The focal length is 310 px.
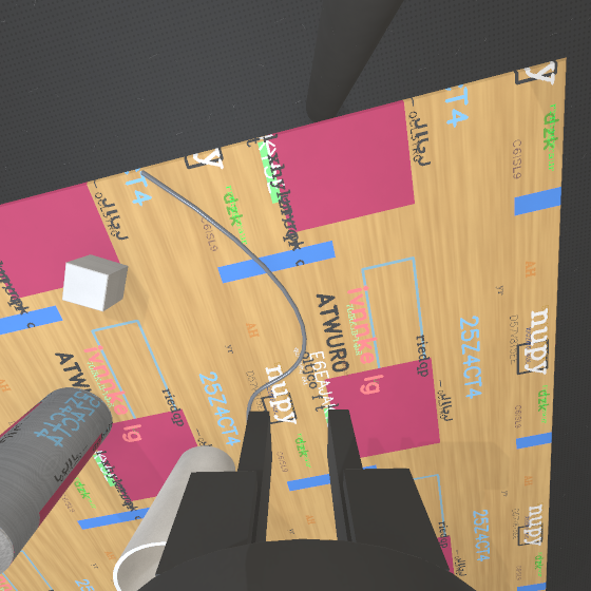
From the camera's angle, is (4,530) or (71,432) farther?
(71,432)

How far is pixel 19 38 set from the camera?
2.635 feet

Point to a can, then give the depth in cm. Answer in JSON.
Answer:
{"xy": [45, 461], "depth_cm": 22.6}

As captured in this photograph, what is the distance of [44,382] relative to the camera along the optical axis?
0.291 meters

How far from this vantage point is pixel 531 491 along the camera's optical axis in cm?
34.1

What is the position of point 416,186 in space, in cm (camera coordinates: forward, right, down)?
(23.9, 9.2, -8.4)

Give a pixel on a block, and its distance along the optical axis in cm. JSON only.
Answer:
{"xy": [94, 282], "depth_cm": 22.9}

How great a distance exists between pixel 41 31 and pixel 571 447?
223.0 cm

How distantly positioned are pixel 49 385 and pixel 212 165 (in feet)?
0.836

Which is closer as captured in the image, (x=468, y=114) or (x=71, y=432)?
(x=468, y=114)

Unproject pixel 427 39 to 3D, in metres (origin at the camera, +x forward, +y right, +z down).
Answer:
(0.814, 0.345, -0.667)

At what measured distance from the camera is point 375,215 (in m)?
0.245

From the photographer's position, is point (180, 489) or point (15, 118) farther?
point (15, 118)

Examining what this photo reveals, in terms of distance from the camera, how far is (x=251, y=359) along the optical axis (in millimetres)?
285

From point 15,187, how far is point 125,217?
0.999 meters

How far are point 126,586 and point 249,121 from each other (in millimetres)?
947

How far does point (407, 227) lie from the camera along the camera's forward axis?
0.816ft

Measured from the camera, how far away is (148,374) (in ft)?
0.948

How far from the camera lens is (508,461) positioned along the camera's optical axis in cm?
32.8
